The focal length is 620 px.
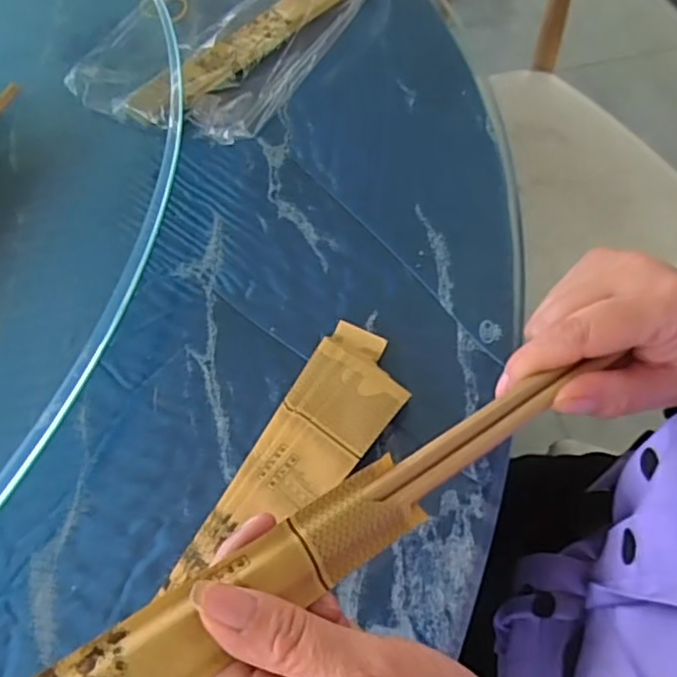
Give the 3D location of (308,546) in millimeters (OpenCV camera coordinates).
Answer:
(-10, 70, 214)

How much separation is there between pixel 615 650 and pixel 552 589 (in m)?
0.097

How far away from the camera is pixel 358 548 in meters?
0.220

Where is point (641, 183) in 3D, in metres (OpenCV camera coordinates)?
(0.396, -0.206, 0.832)

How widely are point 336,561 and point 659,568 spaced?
14.6cm

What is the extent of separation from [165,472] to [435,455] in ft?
0.509

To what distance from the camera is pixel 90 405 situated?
13.61 inches

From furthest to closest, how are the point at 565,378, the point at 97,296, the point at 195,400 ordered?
the point at 97,296, the point at 195,400, the point at 565,378

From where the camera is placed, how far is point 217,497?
31.8 centimetres

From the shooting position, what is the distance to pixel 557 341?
265 mm

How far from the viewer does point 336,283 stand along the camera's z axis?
0.380 metres

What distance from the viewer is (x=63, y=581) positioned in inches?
11.82

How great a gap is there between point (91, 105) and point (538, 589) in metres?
0.460

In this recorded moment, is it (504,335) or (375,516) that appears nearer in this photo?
(375,516)

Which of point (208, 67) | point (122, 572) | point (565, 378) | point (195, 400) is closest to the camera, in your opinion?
point (565, 378)

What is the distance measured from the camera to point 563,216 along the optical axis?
80.4 cm

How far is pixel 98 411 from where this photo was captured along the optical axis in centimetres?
34.3

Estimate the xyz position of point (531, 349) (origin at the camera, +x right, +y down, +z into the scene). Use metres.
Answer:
(0.081, 0.004, 0.270)

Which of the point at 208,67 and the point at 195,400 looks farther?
the point at 208,67

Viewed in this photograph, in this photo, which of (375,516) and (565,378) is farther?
(565,378)

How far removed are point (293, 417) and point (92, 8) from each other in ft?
1.477

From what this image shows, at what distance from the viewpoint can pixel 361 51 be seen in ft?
1.704

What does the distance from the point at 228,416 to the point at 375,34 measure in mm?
373
